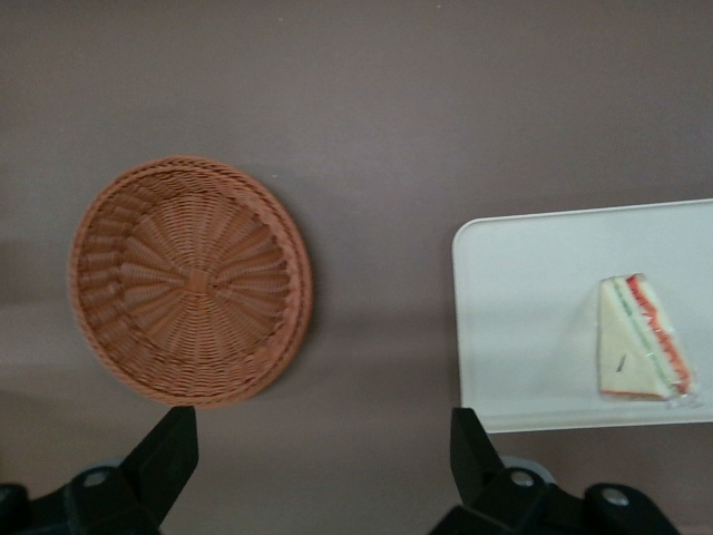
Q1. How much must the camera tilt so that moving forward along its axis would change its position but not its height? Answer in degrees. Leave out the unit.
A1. 83

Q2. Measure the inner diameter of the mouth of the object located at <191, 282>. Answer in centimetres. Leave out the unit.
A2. 27.3

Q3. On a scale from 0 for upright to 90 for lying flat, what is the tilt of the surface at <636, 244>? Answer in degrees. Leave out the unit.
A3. 90

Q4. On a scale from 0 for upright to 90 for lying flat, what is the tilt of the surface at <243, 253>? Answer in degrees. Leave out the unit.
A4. 89

